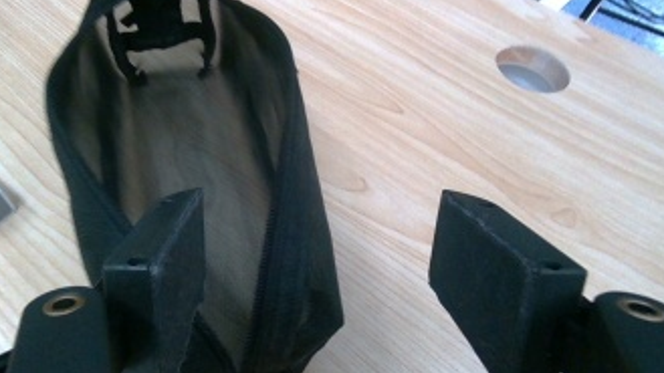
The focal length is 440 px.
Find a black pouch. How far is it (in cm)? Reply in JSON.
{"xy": [176, 115], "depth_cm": 25.1}
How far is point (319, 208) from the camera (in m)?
0.146
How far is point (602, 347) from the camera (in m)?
0.062
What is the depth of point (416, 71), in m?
0.288
